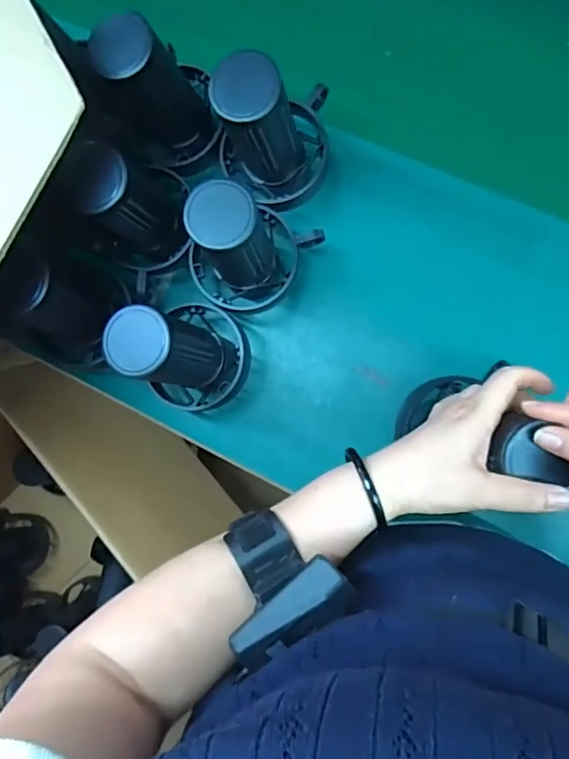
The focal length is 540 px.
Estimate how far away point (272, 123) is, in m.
0.41
